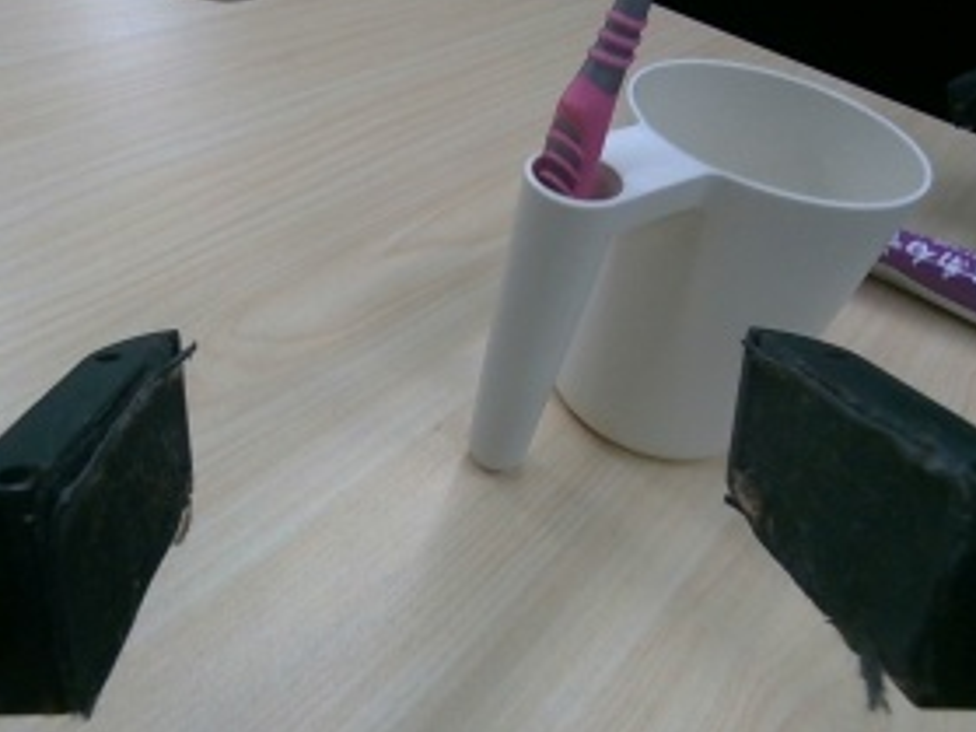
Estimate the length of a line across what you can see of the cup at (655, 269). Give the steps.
True span ≈ 14.4 cm
Edges: (493, 467), (810, 81)
Span in the image = √((810 − 493)² + (467 − 81)²) = 499 px
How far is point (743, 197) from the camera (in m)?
0.169
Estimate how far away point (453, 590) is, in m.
0.193
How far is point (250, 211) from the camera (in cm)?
30.3
